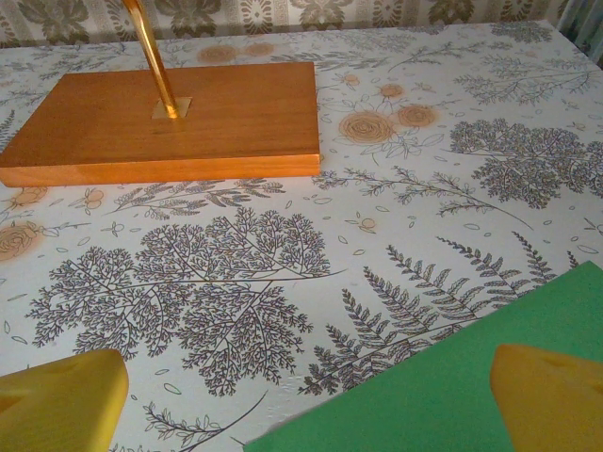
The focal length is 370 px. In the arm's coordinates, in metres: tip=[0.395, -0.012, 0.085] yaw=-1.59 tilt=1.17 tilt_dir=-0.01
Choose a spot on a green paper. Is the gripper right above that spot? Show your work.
Green paper: pixel (443, 385)
Where the gripper would land: (314, 432)
Offset right in the image ≈ 0.055 m
Offset up in the image ≈ 0.016 m
Image right, in the arm's axes = (cos(yaw), sin(yaw)) = (cos(-1.59), sin(-1.59)) = (-0.019, -1.000)
Image up, in the arm's axes = (-sin(yaw), cos(yaw)) = (1.000, -0.019)
Move = offset right * image right + offset up * image up = 0.055 * (-0.019, -1.000) + 0.016 * (1.000, -0.019) = (0.015, -0.055) m
New position = tip + move = (0.395, -0.012) + (0.015, -0.055) = (0.410, -0.067) m
Length of the move = sqrt(0.015^2 + (-0.055)^2) = 0.057 m
Lined up (within 0.02 m)? 0.057 >= 0.02, so no
